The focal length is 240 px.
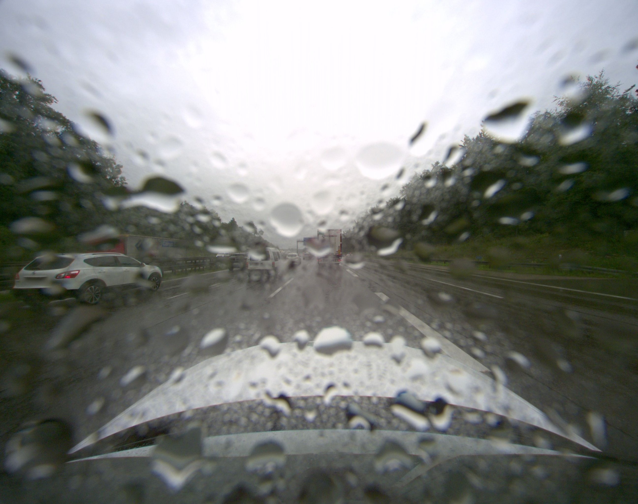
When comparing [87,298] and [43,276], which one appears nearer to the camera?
[43,276]

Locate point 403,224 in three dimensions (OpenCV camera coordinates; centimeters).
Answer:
(2122, -687, 6360)

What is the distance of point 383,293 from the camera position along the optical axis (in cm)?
858

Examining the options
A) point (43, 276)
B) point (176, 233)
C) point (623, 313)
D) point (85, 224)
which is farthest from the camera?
point (176, 233)

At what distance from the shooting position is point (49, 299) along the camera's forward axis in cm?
639

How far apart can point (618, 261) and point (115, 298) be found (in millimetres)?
25108

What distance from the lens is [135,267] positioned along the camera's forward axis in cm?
894

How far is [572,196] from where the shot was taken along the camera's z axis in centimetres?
1714

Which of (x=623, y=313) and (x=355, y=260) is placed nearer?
(x=623, y=313)

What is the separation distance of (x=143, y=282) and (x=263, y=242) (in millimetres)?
6191

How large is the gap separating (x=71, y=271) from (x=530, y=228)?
119ft

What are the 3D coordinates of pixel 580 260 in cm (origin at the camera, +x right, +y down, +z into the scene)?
(1596, 61, 1482)

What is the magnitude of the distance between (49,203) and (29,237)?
1069 centimetres

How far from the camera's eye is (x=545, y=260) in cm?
1783

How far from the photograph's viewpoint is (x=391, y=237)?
76701 millimetres

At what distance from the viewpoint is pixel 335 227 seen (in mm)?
25426

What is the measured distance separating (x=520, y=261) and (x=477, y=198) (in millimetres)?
14663

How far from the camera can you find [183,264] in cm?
1982

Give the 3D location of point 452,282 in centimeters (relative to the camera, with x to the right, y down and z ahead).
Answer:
(613, 151, 1132)

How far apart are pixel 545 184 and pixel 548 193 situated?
5.39m

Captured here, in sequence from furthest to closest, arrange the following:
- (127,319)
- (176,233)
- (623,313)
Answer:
(176,233) > (127,319) > (623,313)

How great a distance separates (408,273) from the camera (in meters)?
16.7

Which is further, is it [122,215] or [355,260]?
[122,215]
